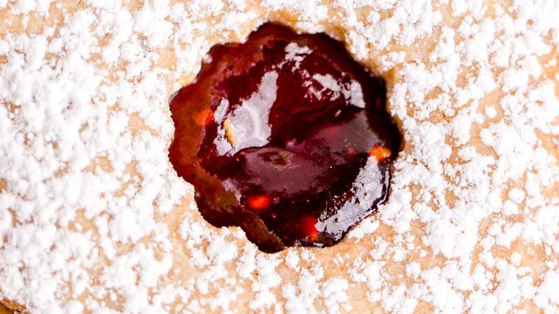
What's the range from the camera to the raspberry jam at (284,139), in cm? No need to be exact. 15 cm
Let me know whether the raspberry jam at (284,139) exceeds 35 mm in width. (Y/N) N
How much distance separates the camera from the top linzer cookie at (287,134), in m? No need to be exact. 0.15 m
